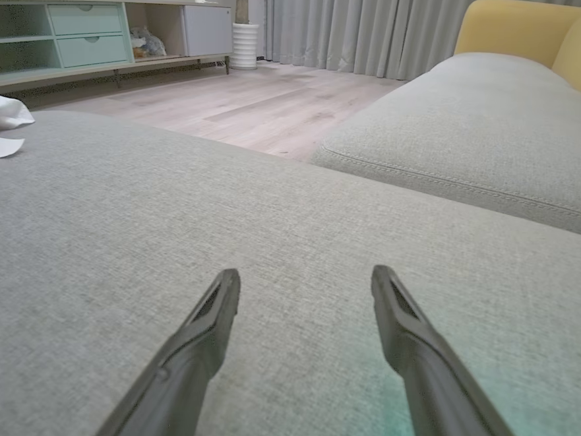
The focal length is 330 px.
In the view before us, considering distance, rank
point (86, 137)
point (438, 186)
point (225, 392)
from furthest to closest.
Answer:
point (438, 186), point (86, 137), point (225, 392)

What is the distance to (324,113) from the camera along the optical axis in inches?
80.21

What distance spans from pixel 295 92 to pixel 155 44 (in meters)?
1.056

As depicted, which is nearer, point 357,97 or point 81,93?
point 81,93

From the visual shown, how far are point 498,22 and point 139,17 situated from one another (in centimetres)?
246.2

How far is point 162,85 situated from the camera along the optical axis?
2.479 metres

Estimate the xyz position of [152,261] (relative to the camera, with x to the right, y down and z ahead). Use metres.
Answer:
(-0.063, 0.020, 0.150)

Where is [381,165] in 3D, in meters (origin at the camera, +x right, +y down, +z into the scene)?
(0.118, -0.067, 0.428)

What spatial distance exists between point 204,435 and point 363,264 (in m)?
0.098

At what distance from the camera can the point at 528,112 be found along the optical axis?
0.589 metres

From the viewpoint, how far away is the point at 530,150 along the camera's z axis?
0.414 m

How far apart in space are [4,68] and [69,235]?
2383 millimetres

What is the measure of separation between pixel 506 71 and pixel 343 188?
127.4 cm

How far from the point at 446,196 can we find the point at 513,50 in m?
2.392

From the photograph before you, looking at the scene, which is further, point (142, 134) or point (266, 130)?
point (266, 130)

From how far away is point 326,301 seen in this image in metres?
0.131

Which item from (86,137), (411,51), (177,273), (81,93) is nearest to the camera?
(177,273)

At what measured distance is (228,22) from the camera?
2775mm

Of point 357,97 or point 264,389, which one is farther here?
point 357,97

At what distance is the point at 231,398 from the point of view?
0.094m

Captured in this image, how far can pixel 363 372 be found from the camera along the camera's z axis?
0.336ft

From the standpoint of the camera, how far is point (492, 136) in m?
0.447

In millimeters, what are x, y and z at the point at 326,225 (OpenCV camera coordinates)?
(21, 5, 185)
